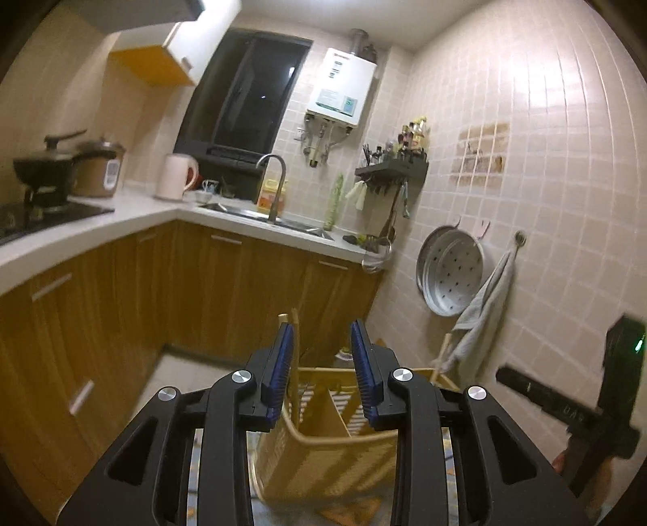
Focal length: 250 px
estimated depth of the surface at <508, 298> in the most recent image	0.51 meters
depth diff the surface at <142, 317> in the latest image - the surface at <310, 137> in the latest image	-0.68 meters
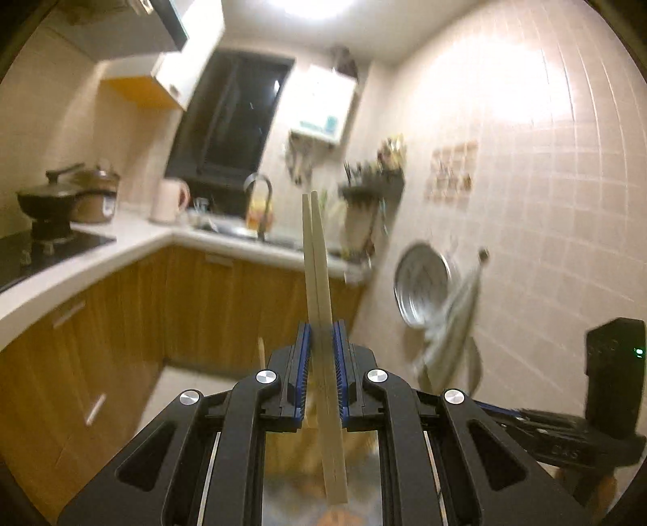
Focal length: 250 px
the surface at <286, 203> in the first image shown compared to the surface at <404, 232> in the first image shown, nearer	the surface at <404, 232> in the first image shown
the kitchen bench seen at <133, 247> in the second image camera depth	0.68 meters
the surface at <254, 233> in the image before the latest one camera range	1.06 meters
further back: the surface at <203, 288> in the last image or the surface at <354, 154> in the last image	the surface at <354, 154> in the last image
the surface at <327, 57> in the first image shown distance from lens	1.23 meters
